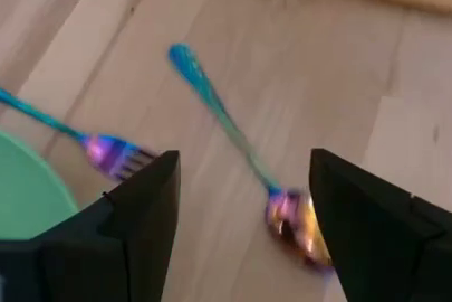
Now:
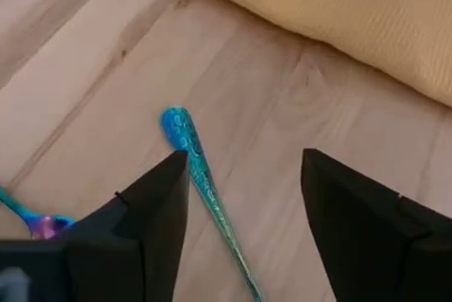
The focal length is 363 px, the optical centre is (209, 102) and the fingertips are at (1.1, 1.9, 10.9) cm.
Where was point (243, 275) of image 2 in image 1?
[248, 157]
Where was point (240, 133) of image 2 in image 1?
[234, 55]
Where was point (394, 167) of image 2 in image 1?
[365, 64]
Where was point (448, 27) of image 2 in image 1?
out of view
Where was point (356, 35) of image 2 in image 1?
out of view
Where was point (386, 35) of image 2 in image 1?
out of view
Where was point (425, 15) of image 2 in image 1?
out of view
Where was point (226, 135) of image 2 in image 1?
[222, 58]
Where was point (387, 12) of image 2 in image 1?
out of view
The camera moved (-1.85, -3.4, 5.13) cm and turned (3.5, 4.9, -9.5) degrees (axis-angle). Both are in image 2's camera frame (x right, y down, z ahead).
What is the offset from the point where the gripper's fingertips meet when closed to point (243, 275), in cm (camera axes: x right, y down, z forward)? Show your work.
In image 1: (248, 157)
Lens distortion: small
Corrected for the turn = (248, 157) rotated by (-3.5, -4.9, 9.5) degrees = (206, 183)
Disparity in y = 183 - 275 = -92 px
Pixels from centre = 183 - 102 = 81 px
Depth = (focal length × move down - pixels from centre × move ahead) / disparity = (363 × (-3.4) - 81 × 5.13) / (-92) = (-1234.2 - 415.53) / (-92) = -1649.73 / (-92) = 17.9 cm
Right of the camera = (x - centre x) × depth / focal length = (243 - 209) × 17.9 / 363 = 1.7 cm
Down from the camera = (y - centre y) × depth / focal length = (275 - 102) × 17.9 / 363 = 8.5 cm
Offset = (right, down, depth) - fingertips = (1.7, 8.5, 17.9) - (1.1, 1.9, 10.9) = (0.6, 6.6, 7.0) cm
Would the fingertips close on that exact spot? no
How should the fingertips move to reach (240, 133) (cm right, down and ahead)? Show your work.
In image 1: (234, 55)
Lens distortion: small
Corrected for the turn = (234, 55) rotated by (-3.5, -4.9, 9.5) degrees = (209, 80)
Disparity in y = 80 - 133 = -53 px
Pixels from centre = 80 - 102 = -22 px
Depth = (focal length × move down - pixels from centre × move ahead) / disparity = (363 × (-3.4) - (-22) × 5.13) / (-53) = (-1234.2 - (-112.86)) / (-53) = -1121.34 / (-53) = 21.2 cm
Right of the camera = (x - centre x) × depth / focal length = (240 - 209) × 21.2 / 363 = 1.8 cm
Down from the camera = (y - centre y) × depth / focal length = (133 - 102) × 21.2 / 363 = 1.8 cm
Offset = (right, down, depth) - fingertips = (1.8, 1.8, 21.2) - (1.1, 1.9, 10.9) = (0.7, -0.1, 10.3) cm
Would the fingertips close on that exact spot? no
